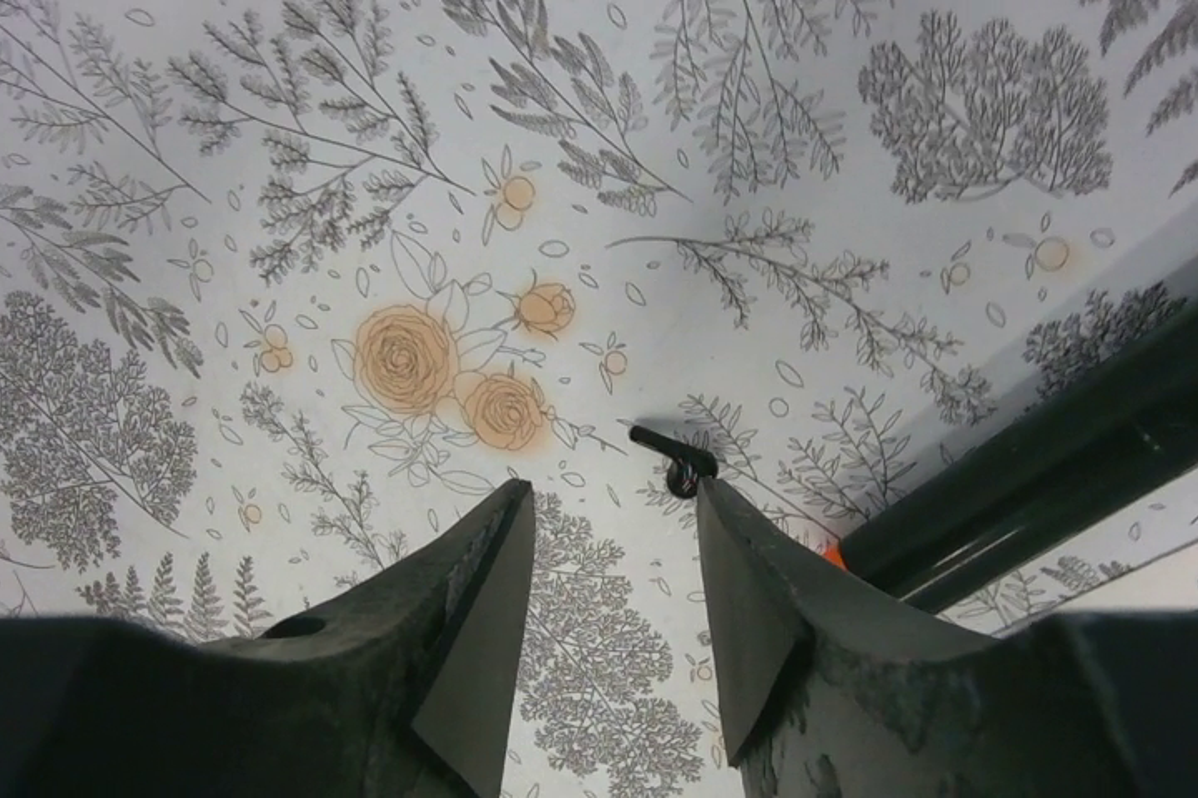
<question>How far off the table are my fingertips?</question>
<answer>0.095 m</answer>
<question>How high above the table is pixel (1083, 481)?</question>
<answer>0.031 m</answer>
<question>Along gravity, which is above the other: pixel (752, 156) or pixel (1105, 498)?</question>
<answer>pixel (1105, 498)</answer>
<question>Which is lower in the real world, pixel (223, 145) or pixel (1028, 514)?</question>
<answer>pixel (223, 145)</answer>
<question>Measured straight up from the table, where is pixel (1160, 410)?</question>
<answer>0.031 m</answer>
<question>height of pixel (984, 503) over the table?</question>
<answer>0.027 m</answer>
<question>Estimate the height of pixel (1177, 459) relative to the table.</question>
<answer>0.032 m</answer>
